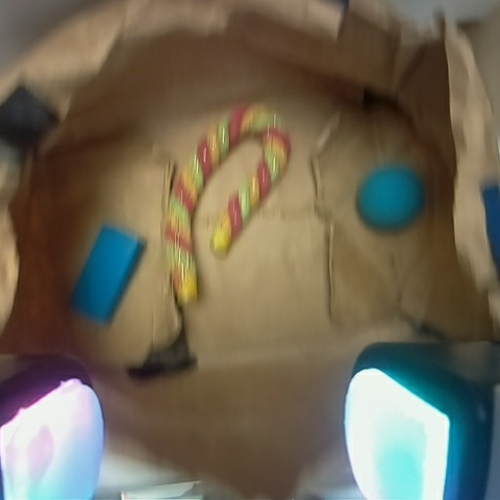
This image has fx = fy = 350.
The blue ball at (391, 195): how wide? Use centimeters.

~4.1 centimeters

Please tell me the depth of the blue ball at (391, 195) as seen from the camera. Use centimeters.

~21.4 centimeters

